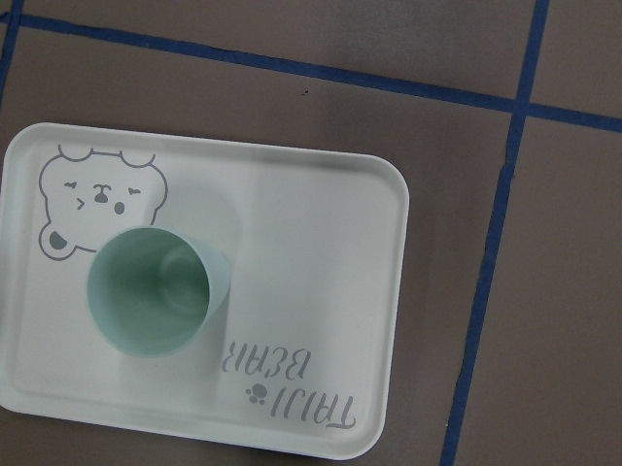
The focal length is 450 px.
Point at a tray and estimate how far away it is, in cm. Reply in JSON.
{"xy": [322, 262], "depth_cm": 33.5}
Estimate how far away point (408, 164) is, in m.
0.334
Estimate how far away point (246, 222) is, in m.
0.340
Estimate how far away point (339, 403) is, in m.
0.333
